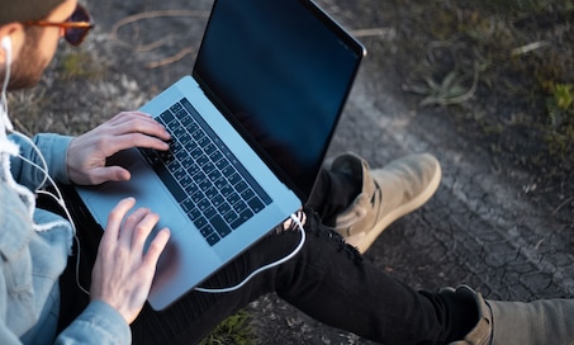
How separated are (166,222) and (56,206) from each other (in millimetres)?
421

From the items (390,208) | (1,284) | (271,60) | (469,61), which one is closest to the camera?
(1,284)

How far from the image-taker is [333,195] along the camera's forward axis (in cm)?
314

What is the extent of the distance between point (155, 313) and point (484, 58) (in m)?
2.97

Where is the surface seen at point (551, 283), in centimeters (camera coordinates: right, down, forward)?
(123, 52, 335)

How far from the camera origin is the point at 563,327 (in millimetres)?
2860

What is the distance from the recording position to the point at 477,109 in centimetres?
418

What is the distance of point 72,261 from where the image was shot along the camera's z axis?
7.58ft

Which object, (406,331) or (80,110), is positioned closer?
(406,331)

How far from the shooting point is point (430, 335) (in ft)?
8.75

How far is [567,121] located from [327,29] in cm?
240

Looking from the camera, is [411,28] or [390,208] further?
[411,28]

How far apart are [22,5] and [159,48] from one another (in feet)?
9.27

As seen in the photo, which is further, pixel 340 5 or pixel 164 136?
pixel 340 5

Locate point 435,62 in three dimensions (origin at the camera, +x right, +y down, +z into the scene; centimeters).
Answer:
(92, -68, 442)

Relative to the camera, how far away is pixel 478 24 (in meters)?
4.57

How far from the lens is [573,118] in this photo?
13.3 ft

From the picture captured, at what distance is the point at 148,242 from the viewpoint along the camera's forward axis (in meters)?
2.24

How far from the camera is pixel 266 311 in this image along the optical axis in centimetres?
320

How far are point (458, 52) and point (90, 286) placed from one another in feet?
10.1

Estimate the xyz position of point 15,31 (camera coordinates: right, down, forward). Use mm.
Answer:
(-670, -349, 1685)

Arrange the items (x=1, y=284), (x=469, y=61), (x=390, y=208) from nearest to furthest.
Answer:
1. (x=1, y=284)
2. (x=390, y=208)
3. (x=469, y=61)

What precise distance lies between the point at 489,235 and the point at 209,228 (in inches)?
70.8
